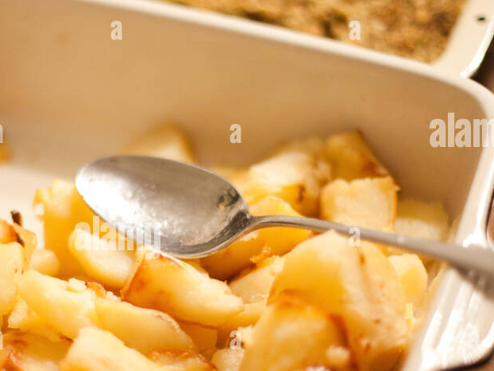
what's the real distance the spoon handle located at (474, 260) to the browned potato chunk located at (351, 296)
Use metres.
0.041 m
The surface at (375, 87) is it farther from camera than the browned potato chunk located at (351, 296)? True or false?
true
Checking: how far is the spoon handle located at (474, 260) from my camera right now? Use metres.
0.359 m
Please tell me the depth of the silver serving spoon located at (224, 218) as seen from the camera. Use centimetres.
42.5 cm
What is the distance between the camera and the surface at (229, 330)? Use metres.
0.409 m
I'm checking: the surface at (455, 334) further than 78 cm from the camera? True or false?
false
